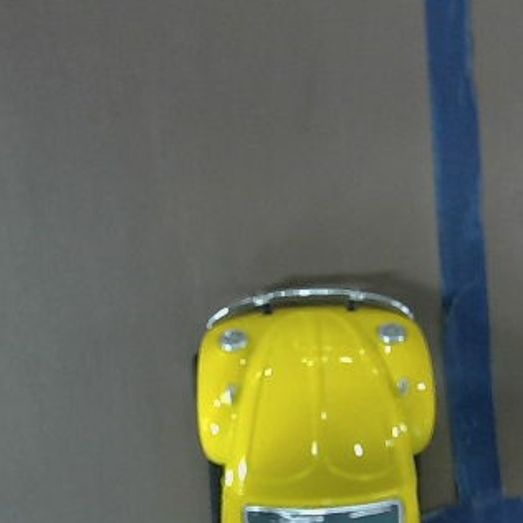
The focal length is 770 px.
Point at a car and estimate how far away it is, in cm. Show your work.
Pixel: (315, 378)
Edge pixels: (219, 502), (417, 502)
Size in pixels = 417 − 219 = 198 px
True size ≈ 3.8 cm
Depth = focal length × true size ÷ size in pixels = 770 × 3.8 ÷ 198 = 14.8 cm
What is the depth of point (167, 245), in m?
0.167
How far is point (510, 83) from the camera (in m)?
0.163
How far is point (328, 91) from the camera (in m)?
0.162
